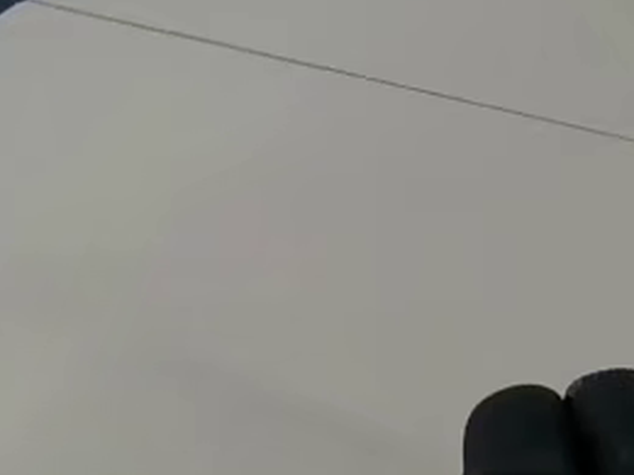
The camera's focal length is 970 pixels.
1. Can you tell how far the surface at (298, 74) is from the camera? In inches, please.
18.5 inches.
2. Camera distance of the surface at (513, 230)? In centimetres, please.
32.9 centimetres.
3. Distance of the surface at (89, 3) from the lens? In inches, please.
25.1 inches.
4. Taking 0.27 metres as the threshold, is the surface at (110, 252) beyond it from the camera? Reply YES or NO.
YES.
